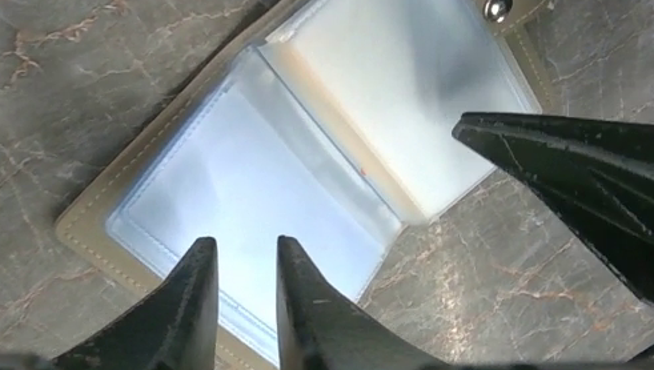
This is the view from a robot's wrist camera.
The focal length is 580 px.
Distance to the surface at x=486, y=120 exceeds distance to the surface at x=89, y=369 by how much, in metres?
~0.112 m
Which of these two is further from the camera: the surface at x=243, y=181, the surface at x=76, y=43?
the surface at x=243, y=181
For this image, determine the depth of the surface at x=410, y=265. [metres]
~0.244 m
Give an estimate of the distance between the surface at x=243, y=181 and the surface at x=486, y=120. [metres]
~0.075 m
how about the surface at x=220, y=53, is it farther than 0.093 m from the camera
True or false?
true
